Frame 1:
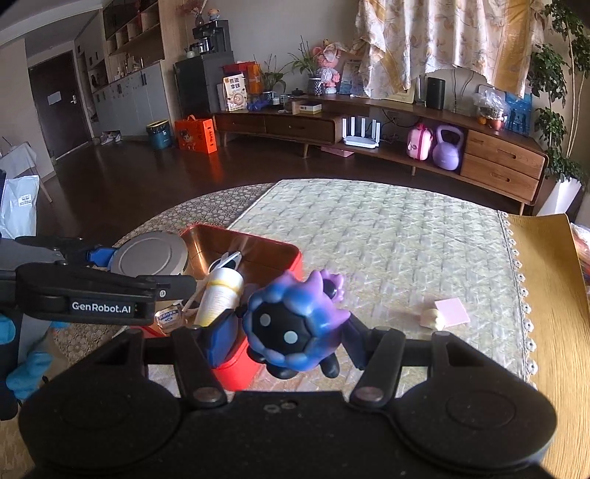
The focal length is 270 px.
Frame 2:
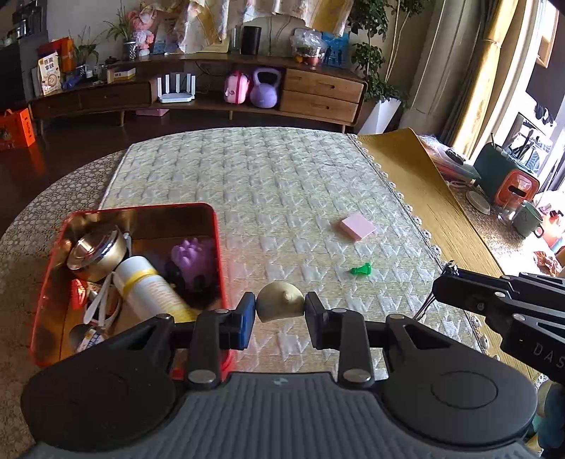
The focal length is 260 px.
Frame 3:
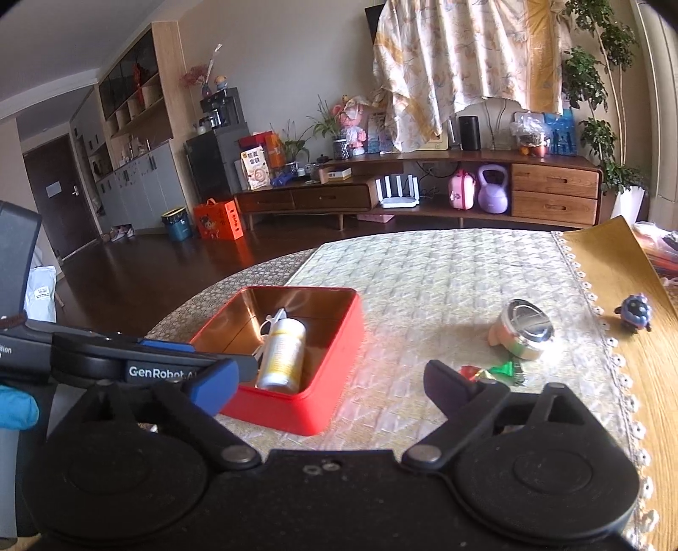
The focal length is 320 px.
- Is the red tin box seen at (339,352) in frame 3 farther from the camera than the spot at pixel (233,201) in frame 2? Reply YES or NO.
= NO
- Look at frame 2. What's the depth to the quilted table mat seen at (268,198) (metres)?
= 0.41
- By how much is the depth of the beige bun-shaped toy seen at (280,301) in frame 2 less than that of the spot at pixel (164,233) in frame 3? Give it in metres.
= 3.12
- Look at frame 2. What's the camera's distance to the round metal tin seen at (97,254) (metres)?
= 0.22
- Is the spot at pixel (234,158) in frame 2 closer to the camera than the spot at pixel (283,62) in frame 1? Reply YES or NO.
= YES
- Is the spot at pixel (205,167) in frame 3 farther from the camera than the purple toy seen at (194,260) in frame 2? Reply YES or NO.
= YES
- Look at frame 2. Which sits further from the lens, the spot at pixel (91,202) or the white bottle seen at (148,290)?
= spot at pixel (91,202)
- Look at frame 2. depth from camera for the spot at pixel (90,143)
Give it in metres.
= 1.34
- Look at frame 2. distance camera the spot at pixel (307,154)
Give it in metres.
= 0.53
